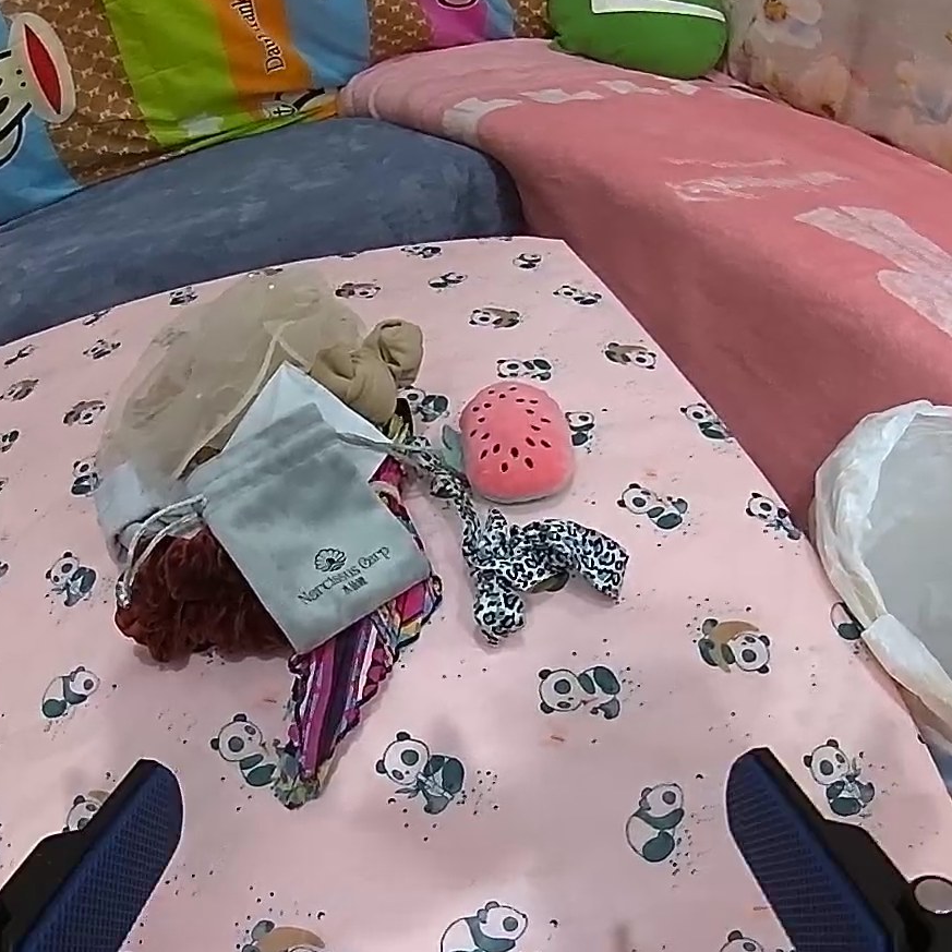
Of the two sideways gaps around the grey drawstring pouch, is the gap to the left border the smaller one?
yes
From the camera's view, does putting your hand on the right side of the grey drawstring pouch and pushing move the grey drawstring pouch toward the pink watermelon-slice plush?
no
